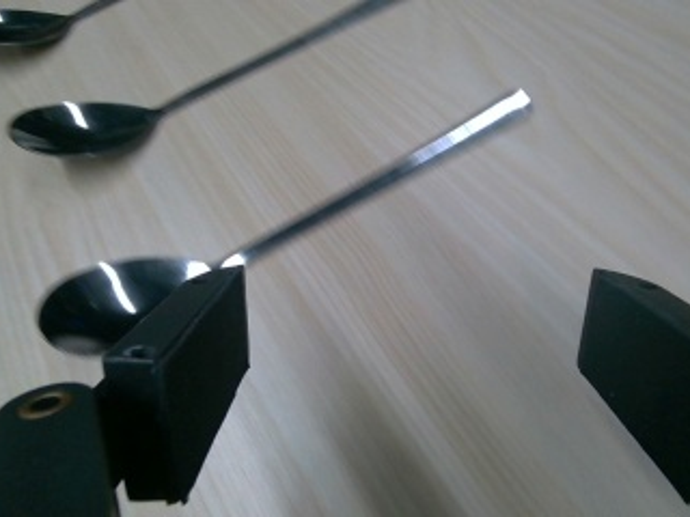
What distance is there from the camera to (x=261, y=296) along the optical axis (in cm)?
16.0

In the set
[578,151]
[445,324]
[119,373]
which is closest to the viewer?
[119,373]

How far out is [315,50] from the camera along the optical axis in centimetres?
21.0

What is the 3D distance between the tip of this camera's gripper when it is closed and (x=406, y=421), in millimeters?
48

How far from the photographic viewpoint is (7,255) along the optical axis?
0.18 m

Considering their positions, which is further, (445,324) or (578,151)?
(578,151)

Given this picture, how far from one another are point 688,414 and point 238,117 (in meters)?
0.18

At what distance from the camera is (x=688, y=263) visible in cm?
14.5

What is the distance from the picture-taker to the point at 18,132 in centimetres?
19.9

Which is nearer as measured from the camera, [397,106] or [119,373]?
[119,373]

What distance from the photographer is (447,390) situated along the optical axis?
13.8cm

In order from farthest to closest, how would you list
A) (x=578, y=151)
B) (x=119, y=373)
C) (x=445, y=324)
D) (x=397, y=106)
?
(x=397, y=106) → (x=578, y=151) → (x=445, y=324) → (x=119, y=373)

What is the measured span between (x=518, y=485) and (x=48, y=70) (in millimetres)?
261

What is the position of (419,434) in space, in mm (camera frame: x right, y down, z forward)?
(22, 50, 134)

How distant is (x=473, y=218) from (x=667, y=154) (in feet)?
0.25

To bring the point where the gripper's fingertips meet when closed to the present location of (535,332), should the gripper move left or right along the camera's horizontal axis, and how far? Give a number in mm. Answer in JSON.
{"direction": "right", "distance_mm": 45}

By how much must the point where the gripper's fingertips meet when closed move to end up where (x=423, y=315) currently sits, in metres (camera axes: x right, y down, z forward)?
(0.011, 0.012, 0.037)

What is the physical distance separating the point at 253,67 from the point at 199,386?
172 mm

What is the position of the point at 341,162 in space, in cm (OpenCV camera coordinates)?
(-0.1, -3.7, 18.1)

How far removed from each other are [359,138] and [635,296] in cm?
12.6

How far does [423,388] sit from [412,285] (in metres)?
0.03

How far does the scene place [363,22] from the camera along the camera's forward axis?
215 mm

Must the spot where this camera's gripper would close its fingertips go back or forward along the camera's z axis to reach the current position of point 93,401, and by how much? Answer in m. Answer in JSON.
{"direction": "back", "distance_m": 0.050}

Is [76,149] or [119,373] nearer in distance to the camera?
[119,373]

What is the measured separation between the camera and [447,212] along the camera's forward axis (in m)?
0.17

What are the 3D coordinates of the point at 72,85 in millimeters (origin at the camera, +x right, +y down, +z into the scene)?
(-125, -80, 221)

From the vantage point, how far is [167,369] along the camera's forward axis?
65mm
